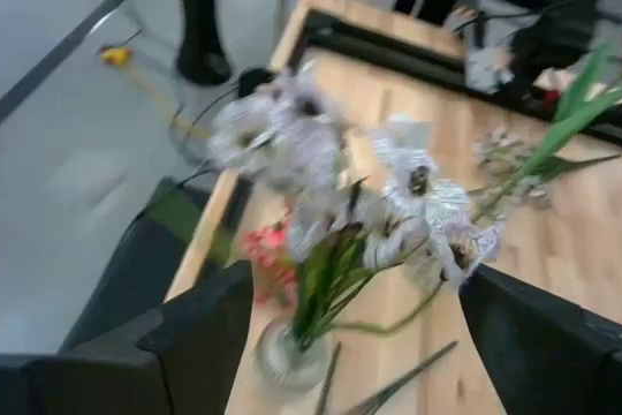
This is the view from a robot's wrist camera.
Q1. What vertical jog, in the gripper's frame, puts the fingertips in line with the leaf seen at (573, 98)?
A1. Shift 1.5 inches up.

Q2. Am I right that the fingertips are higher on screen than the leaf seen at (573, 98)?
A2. No.

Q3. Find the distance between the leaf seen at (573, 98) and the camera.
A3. I'd estimate 11.5 inches.

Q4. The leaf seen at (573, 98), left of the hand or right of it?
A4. That's right.

